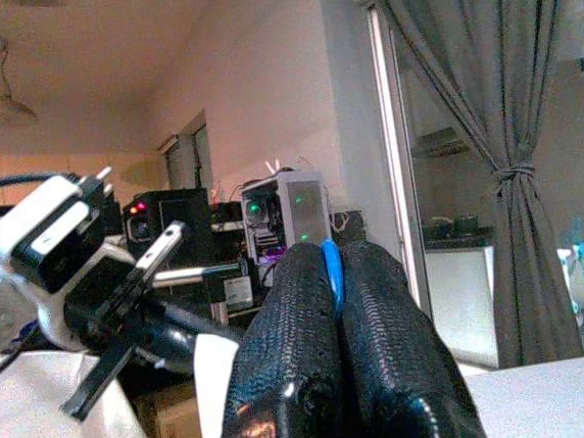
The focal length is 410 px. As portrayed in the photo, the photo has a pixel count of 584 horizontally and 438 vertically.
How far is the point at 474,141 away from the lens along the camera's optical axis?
1.31 meters

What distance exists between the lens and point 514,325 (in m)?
1.23

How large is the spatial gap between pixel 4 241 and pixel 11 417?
2.014ft

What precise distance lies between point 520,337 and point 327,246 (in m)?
1.37

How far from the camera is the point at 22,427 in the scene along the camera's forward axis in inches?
26.01

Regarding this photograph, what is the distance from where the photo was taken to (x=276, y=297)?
0.228ft

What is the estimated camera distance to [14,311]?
0.27 meters

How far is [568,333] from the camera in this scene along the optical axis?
1120 millimetres

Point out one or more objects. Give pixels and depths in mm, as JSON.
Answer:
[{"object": "blue hook", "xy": [332, 270], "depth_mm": 78}]

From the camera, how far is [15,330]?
0.913 ft

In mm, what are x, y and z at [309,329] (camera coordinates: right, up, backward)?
(3, -17, -62)

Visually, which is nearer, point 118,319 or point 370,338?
point 370,338

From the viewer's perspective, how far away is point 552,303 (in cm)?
114.0

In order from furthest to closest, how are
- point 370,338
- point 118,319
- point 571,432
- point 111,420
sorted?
1. point 111,420
2. point 571,432
3. point 118,319
4. point 370,338

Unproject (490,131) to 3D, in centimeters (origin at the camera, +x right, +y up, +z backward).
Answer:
(61.9, 27.4, -125.9)

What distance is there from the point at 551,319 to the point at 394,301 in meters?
1.31

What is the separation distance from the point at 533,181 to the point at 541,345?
47.5cm

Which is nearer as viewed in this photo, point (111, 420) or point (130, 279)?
point (130, 279)
